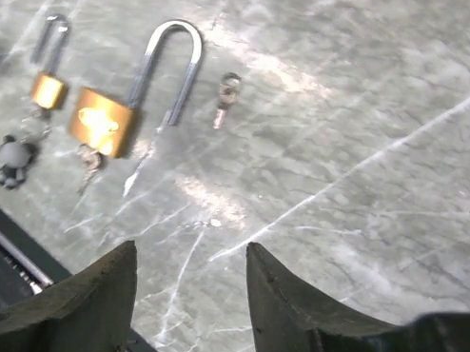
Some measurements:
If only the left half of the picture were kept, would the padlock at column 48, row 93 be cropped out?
no
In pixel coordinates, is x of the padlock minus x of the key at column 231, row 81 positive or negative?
negative
